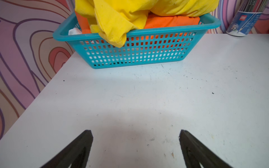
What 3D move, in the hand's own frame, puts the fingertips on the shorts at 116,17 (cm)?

Left: 2.7 cm, up: 10.6 cm, forward: 10.5 cm

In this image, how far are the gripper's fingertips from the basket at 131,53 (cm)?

About 18.4 cm

